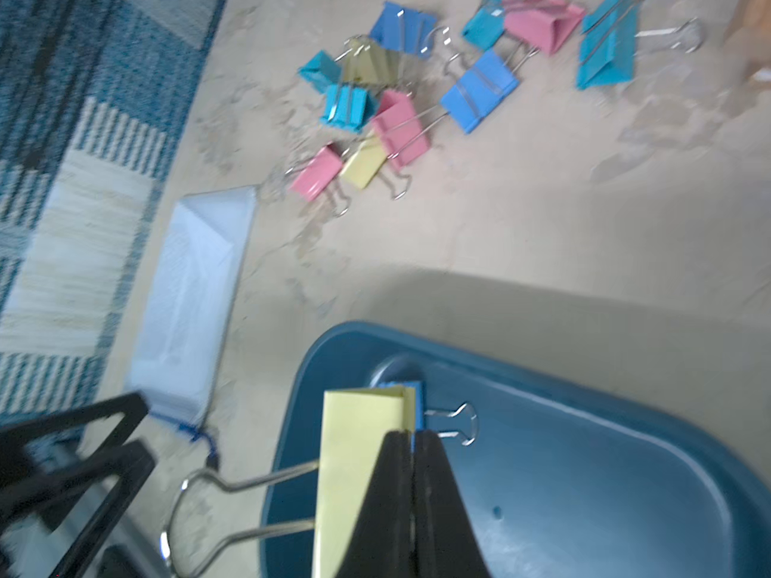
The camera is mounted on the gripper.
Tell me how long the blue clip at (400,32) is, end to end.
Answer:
4.8 cm.
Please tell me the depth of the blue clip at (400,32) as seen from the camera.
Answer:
33.3 cm.
